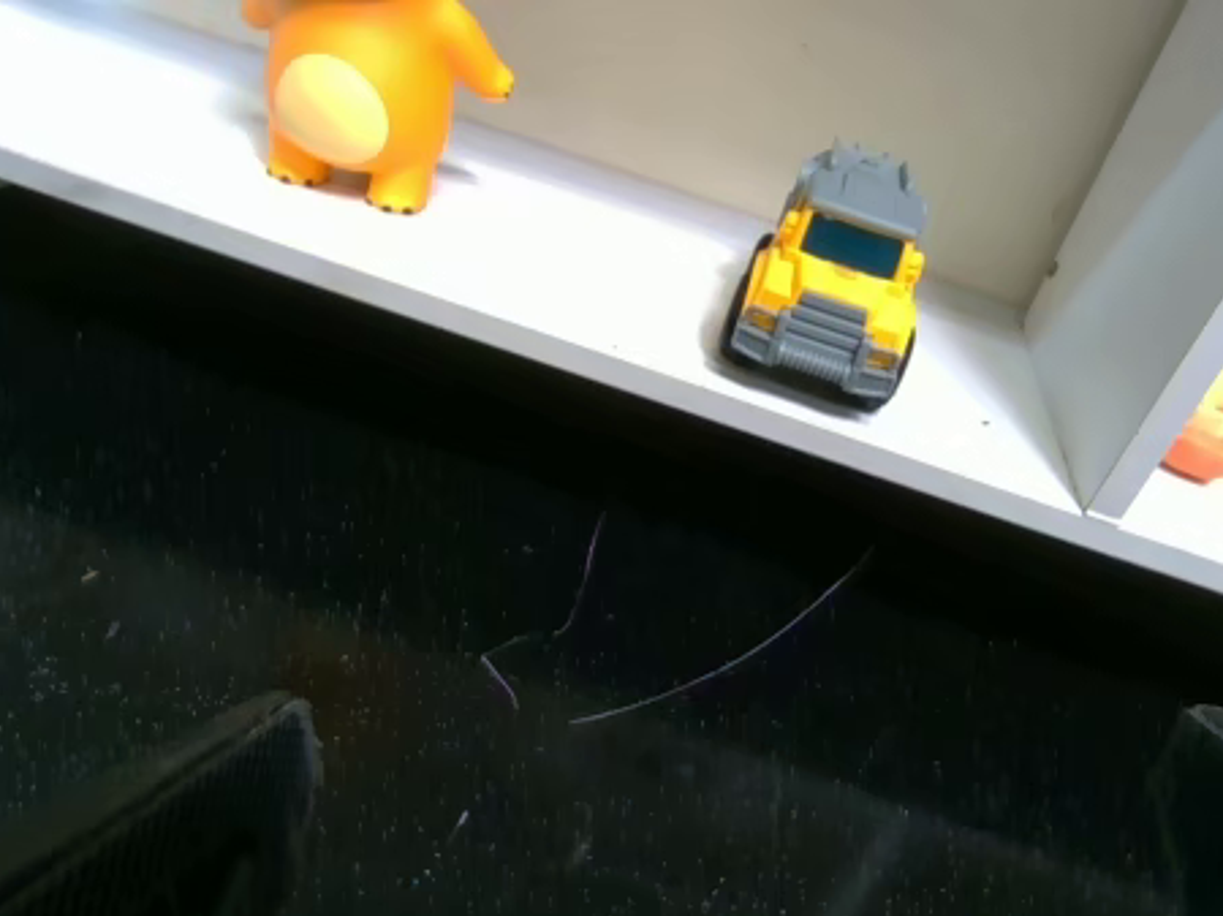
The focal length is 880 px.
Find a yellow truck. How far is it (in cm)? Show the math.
Location: (822, 311)
Edge pixels: (763, 244), (913, 293)
Apparent span = √((913 - 763)² + (293 - 244)²) = 158 px
Real span ≈ 5.3 cm
Depth = focal length · real span / apparent span = 880 · 5.3 / 158 = 29.5 cm
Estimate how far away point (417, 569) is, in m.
0.324
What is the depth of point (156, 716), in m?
0.249
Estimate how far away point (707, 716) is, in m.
0.304
